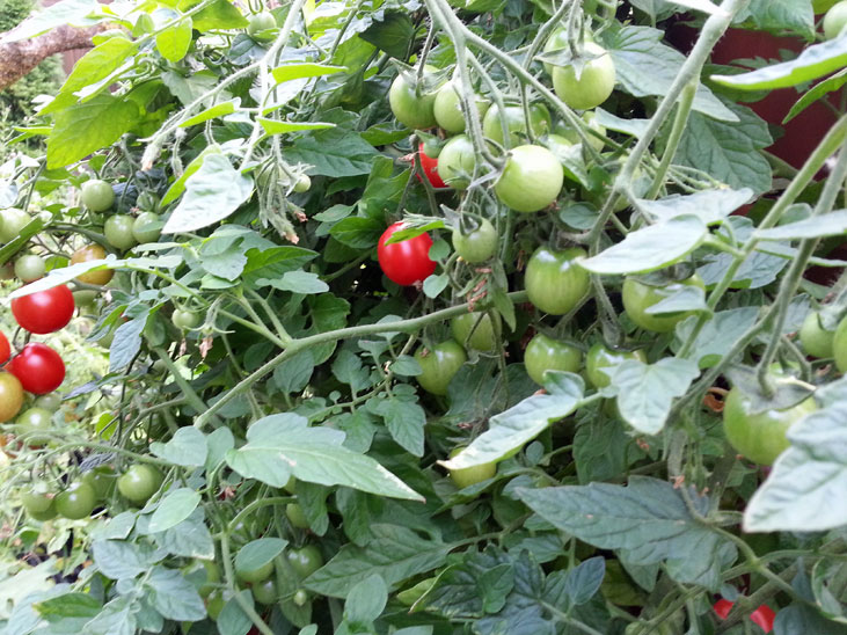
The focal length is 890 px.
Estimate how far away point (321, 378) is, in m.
0.542
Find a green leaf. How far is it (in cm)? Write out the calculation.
Position in the image: (639, 525)
Opposite edges: (518, 490), (734, 557)
Span in the image = √((734 − 518)² + (557 − 490)²) = 226 px
Actual span ≈ 8.2 cm
Distance from the camera = focal length × actual span / span in the image = 890 × 8.2 / 226 = 32.3 cm
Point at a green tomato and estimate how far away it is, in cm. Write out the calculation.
Position in the image: (760, 427)
Opposite edges: (723, 425), (816, 409)
Span in the image = √((816 − 723)² + (425 − 409)²) = 94 px
Actual span ≈ 2.8 cm
Distance from the camera = focal length × actual span / span in the image = 890 × 2.8 / 94 = 26.5 cm
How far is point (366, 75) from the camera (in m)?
0.530
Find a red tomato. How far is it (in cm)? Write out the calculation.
Position in the image: (404, 257)
Opposite edges: (380, 236), (428, 276)
Span in the image = √((428 − 380)² + (276 − 236)²) = 62 px
Actual span ≈ 3.2 cm
Distance from the camera = focal length × actual span / span in the image = 890 × 3.2 / 62 = 45.9 cm
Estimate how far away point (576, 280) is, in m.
0.335
